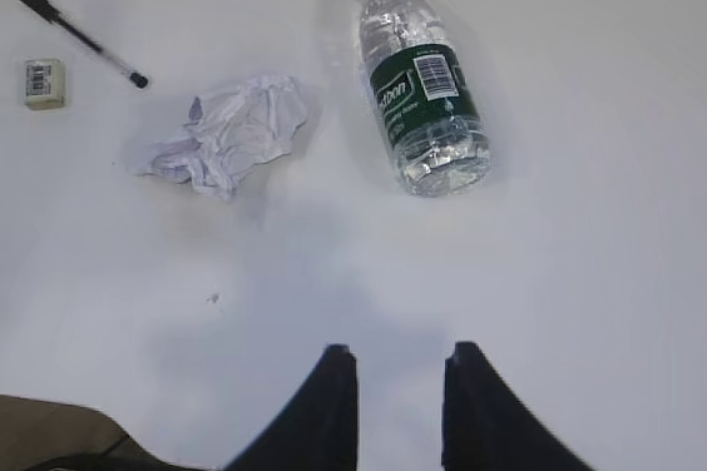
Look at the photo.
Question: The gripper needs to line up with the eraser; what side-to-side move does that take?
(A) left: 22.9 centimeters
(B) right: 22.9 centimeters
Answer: A

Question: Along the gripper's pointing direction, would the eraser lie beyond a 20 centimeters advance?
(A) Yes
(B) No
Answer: A

